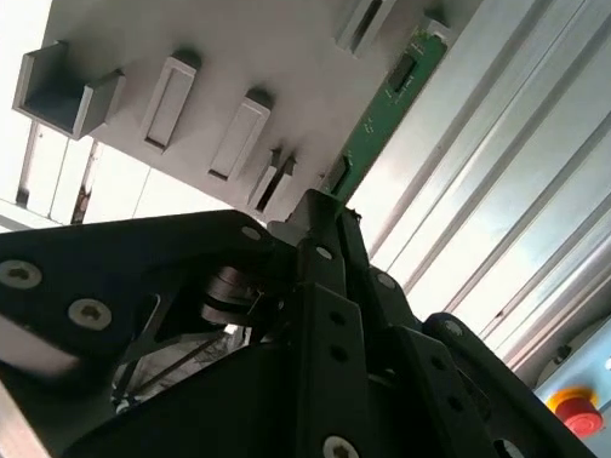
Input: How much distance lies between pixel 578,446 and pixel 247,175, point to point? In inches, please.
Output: 9.7 in
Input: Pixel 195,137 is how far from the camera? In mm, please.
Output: 302 mm
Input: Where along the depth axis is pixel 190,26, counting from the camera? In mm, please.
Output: 272 mm
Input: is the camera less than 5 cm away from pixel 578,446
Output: no
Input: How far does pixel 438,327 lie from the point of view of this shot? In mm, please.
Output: 121 mm
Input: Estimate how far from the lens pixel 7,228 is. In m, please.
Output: 0.348 m
